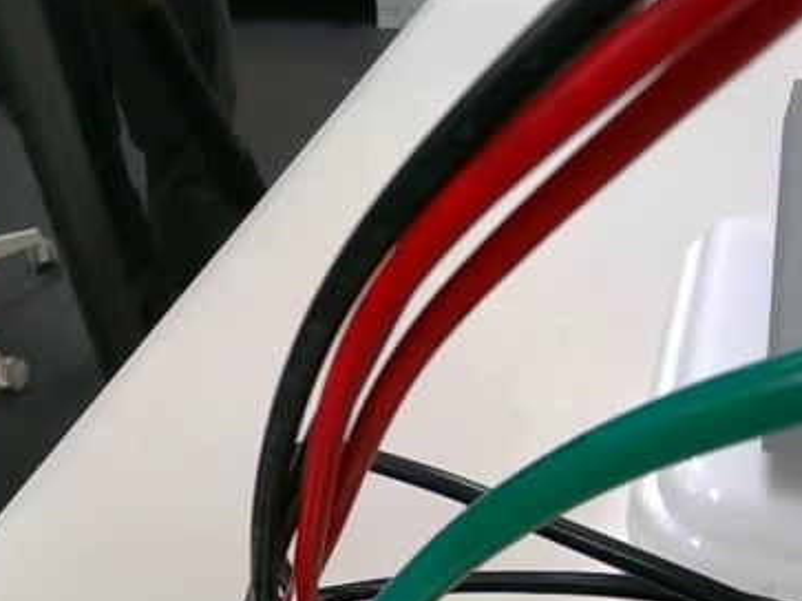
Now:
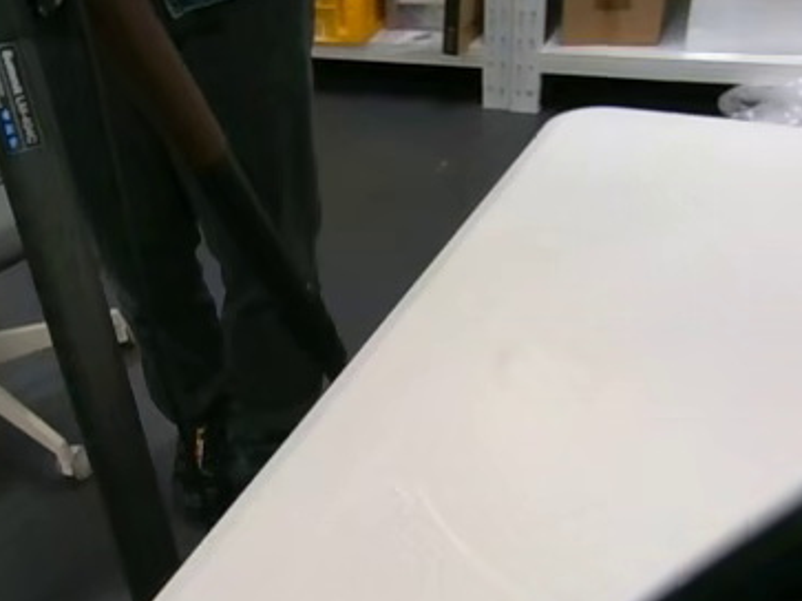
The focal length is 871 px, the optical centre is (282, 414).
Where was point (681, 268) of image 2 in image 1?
hidden
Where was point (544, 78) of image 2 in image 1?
out of view
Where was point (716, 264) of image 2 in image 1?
hidden
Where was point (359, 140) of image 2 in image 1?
[260, 63]
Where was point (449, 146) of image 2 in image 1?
[349, 64]
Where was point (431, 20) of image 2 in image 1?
out of view
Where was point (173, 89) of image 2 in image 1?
out of view
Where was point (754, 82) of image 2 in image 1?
out of view
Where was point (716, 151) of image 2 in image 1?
out of view
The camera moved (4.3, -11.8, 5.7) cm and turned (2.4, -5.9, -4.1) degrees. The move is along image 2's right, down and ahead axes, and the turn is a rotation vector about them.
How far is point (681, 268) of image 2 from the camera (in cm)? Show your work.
Same point in image 1: hidden, so can't triangulate
Depth by eye ≈ 57.1 cm
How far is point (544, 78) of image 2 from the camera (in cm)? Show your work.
Same point in image 1: out of view, so can't triangulate
Depth by eye ≈ 244.8 cm
